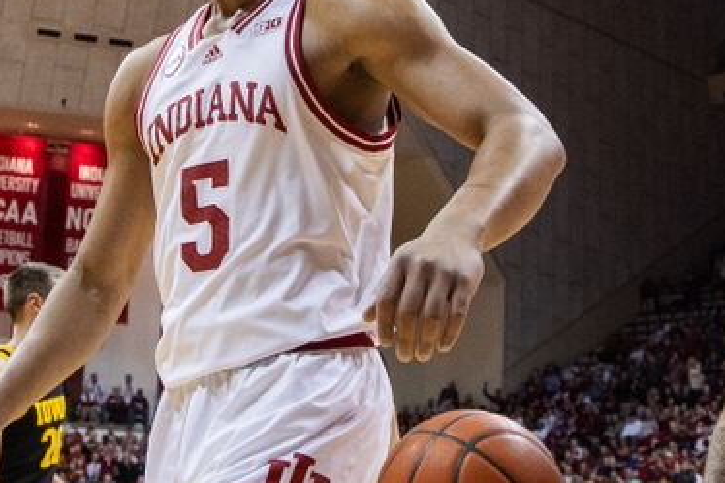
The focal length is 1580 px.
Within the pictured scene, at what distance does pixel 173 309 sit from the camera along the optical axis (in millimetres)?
2912

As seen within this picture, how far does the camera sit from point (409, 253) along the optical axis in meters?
2.11

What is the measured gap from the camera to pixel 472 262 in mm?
2149

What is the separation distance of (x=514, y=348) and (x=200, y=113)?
27.7 meters

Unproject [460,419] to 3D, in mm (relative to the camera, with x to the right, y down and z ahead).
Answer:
(182, 331, 2946)

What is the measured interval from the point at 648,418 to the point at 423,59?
2477cm

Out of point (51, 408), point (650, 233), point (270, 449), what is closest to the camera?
point (270, 449)

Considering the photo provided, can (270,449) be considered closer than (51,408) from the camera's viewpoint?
Yes

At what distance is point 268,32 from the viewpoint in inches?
113

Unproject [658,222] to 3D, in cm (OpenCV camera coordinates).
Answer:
(601, -39, 3233)

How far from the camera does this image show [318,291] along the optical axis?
9.08 feet

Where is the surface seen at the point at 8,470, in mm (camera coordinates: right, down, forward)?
(-1301, 841, 5805)

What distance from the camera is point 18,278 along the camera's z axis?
5.90 meters

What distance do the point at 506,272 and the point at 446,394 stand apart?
9.44 feet

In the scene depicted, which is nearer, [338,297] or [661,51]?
[338,297]

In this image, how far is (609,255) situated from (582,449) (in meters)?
5.64

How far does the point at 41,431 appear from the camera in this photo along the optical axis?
589 centimetres

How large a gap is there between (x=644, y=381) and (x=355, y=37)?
26561mm

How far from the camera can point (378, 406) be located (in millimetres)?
2801

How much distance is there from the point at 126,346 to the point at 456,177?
7.43 metres

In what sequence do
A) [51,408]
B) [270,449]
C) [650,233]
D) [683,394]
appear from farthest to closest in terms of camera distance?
[650,233], [683,394], [51,408], [270,449]

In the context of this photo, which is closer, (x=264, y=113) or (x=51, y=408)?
(x=264, y=113)

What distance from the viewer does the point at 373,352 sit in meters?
2.82
